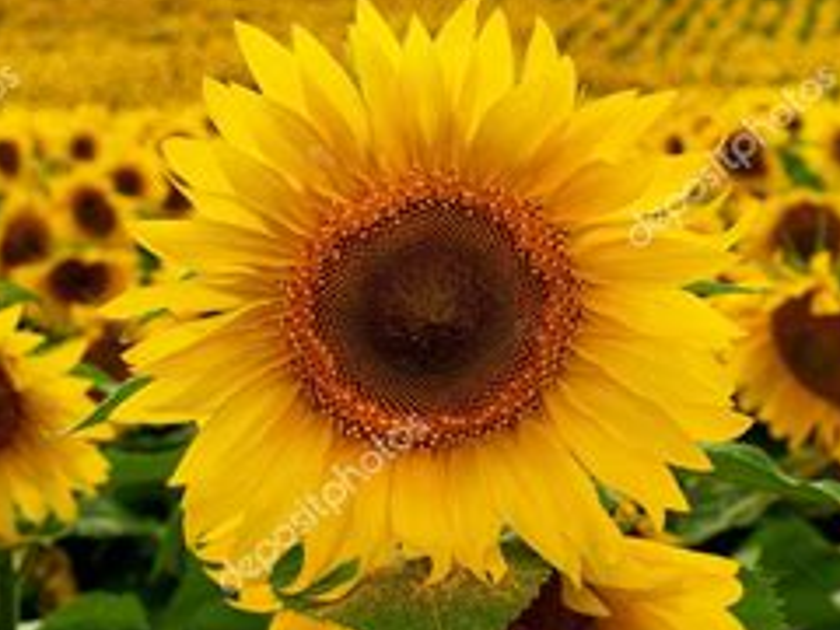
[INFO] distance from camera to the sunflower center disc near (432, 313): 4.8 ft
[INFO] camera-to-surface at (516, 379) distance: 4.8 ft
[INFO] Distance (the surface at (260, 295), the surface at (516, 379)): 0.4 ft
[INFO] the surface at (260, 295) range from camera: 4.8 ft
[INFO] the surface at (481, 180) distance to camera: 4.8 ft
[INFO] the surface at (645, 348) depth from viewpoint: 4.8 ft
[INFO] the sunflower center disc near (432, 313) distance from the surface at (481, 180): 0.2 ft
